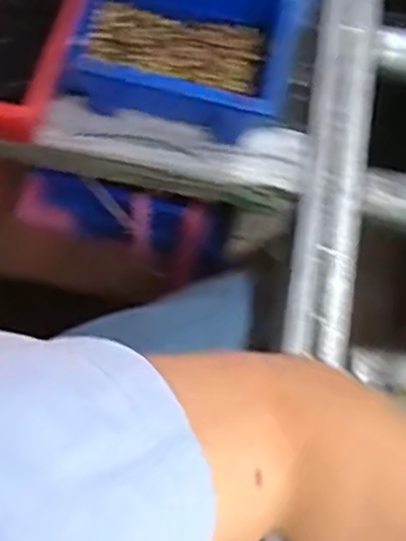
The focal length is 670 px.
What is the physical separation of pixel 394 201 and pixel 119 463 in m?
0.414

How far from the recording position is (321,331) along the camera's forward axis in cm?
50.8

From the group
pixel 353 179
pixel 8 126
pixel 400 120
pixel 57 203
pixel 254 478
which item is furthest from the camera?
pixel 400 120

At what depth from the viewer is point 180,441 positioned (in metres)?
0.204

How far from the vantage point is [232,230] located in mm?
601

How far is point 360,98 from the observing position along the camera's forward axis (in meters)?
0.562

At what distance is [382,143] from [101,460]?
3.091ft

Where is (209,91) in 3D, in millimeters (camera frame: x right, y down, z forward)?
(5, -125, 463)

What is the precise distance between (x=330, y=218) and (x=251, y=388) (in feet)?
1.033

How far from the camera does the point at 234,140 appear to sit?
0.508 metres

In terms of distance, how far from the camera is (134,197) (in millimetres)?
673

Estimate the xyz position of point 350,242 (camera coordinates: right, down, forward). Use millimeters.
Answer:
(114, -22, 529)

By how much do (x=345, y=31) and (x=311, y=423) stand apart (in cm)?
44.1

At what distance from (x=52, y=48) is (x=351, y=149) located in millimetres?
249

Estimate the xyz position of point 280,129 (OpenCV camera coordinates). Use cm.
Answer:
(6.0, -10.9, 51.8)

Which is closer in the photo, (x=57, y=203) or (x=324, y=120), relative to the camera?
(x=324, y=120)

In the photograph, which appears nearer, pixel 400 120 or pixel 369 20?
pixel 369 20

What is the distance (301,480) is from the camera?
23.6 cm

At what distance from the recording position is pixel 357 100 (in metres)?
0.560

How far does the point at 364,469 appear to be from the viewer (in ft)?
0.771

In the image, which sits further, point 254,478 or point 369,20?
point 369,20

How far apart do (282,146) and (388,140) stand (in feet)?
1.903

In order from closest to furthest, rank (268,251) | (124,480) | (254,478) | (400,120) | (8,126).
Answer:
(124,480), (254,478), (8,126), (268,251), (400,120)
